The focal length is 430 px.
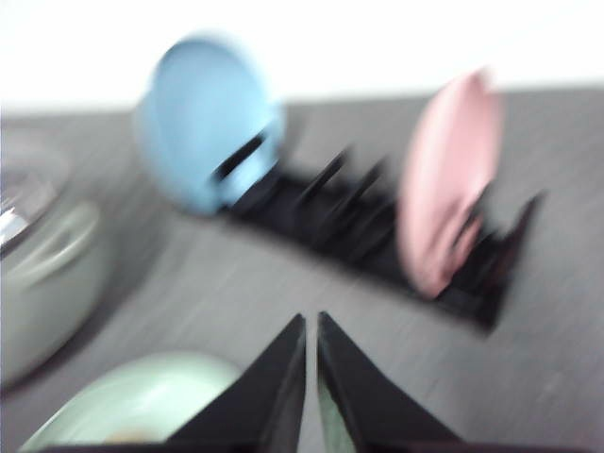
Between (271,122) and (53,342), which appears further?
(271,122)

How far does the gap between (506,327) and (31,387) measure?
17.47 inches

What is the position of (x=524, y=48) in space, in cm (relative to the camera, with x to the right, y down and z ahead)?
(33.5, -27.7, 67.2)

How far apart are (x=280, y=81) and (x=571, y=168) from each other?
18.48 inches

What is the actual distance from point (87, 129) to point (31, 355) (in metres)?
0.52

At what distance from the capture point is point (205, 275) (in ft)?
1.58

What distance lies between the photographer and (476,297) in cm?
41.6

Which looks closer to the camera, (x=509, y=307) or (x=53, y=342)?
(x=53, y=342)

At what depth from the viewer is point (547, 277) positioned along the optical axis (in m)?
0.45

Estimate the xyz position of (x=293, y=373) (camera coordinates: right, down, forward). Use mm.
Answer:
(-3, 31, 89)

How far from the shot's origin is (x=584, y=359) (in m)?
0.38

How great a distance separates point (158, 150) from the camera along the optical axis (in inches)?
18.97

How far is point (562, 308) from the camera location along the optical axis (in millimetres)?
417

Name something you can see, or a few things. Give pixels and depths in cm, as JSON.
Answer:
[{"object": "rack", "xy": [377, 241], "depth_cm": 48.2}, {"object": "blue plate", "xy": [209, 123], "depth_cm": 53.9}, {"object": "green plate", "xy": [142, 400], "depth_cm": 36.0}, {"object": "pink plate", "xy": [448, 179], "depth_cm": 44.7}]

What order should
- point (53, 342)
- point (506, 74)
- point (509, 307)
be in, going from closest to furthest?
point (53, 342)
point (509, 307)
point (506, 74)

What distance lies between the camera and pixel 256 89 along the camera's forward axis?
1.843 feet

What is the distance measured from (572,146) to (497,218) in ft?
0.69

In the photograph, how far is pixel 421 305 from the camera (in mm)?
429
